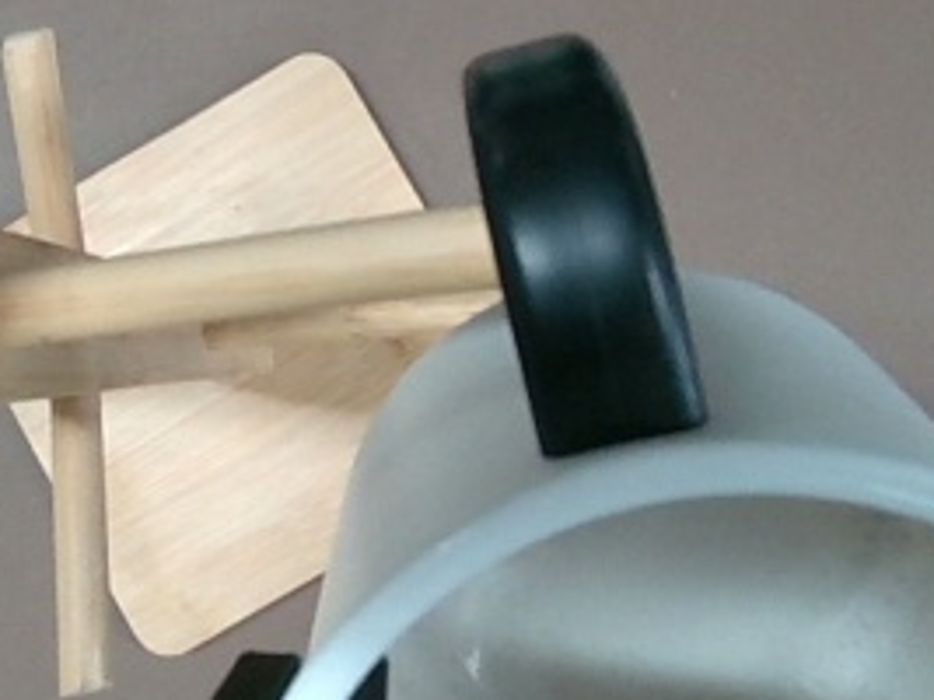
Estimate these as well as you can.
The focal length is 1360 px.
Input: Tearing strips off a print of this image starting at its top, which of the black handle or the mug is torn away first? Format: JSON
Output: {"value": "the black handle"}
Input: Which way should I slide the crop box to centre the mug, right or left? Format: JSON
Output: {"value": "right"}
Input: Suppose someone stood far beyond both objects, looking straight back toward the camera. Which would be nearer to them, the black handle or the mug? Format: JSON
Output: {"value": "the mug"}
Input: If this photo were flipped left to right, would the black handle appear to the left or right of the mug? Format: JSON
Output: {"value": "right"}
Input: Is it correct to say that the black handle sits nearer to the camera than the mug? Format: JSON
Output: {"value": "yes"}
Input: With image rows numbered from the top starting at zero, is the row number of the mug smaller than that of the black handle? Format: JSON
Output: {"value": "no"}
